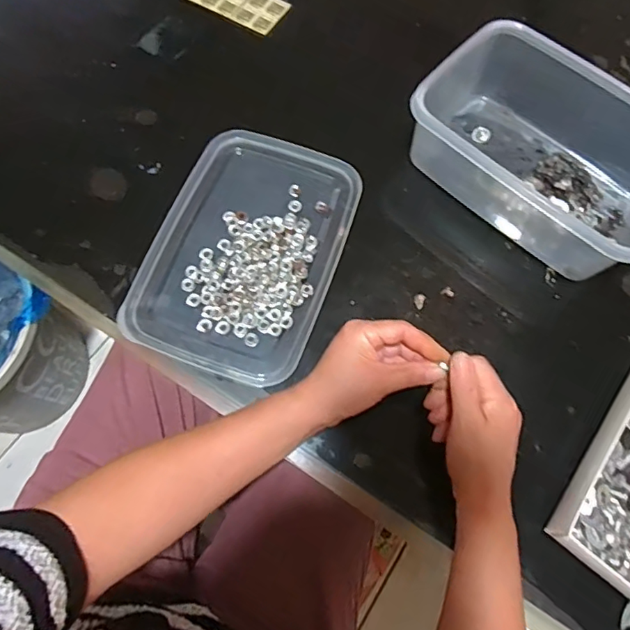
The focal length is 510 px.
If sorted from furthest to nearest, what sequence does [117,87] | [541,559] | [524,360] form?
[117,87], [524,360], [541,559]

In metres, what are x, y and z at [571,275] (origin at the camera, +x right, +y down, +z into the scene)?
(0.246, -0.040, 0.492)

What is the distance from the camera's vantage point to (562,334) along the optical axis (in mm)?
482

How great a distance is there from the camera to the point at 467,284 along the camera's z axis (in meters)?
0.50

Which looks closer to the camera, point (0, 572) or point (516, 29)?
point (0, 572)

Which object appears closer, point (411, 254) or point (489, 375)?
point (489, 375)

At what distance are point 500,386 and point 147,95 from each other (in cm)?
46.5

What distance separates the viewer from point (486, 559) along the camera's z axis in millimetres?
371

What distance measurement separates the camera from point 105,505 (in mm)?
351

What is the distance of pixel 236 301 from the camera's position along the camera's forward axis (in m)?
0.47

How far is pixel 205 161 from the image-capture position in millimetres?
511

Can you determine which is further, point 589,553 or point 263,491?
point 263,491

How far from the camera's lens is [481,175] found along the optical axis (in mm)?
499

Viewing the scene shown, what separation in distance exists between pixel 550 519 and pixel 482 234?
26.0 cm

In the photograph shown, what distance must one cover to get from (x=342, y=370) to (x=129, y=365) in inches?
8.83

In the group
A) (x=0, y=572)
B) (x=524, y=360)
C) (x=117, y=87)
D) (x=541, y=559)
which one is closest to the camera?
(x=0, y=572)

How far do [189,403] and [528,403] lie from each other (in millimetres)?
321

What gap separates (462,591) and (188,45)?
60.4 cm

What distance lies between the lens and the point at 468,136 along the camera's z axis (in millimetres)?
538

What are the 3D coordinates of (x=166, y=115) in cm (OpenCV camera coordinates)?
(-16.6, -22.4, 54.9)

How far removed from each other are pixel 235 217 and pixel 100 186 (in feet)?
0.48

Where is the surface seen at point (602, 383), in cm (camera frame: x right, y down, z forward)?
(25.3, 5.8, 46.3)

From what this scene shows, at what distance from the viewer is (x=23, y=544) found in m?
0.30
